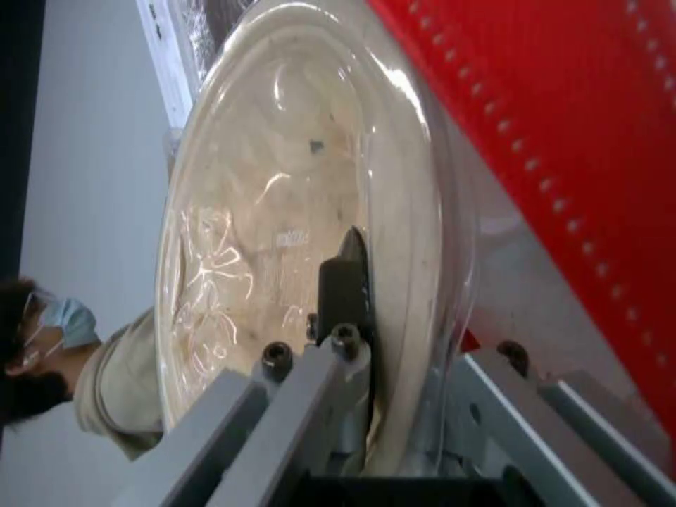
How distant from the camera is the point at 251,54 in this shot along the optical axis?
166 mm
